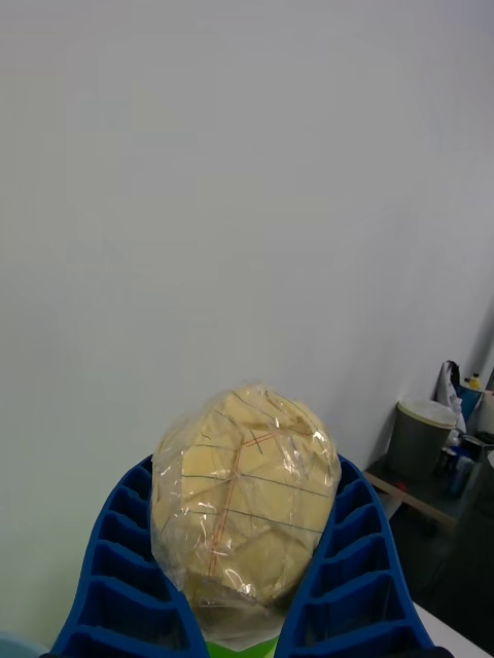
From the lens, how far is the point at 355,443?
3.923ft

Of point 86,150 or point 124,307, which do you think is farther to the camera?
point 124,307

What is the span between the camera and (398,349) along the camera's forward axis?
122.7 centimetres

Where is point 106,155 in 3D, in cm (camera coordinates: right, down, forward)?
(-12.0, -15.1, 34.6)

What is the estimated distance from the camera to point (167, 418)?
512 millimetres

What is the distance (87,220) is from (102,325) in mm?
101

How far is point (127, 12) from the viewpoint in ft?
1.06

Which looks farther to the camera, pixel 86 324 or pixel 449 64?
pixel 449 64

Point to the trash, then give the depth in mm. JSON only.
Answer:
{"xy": [246, 504], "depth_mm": 92}

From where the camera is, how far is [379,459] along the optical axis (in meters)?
1.50

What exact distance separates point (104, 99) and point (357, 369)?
82.9 centimetres

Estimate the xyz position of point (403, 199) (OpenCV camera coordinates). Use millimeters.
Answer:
(353, -293, 897)

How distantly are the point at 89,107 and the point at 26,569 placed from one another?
44.4 centimetres

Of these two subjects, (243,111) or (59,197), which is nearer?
(59,197)

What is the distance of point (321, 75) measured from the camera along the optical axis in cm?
54.2

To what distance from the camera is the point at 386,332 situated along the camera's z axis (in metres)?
1.09

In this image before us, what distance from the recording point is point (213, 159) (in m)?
0.44

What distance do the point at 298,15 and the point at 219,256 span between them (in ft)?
0.98
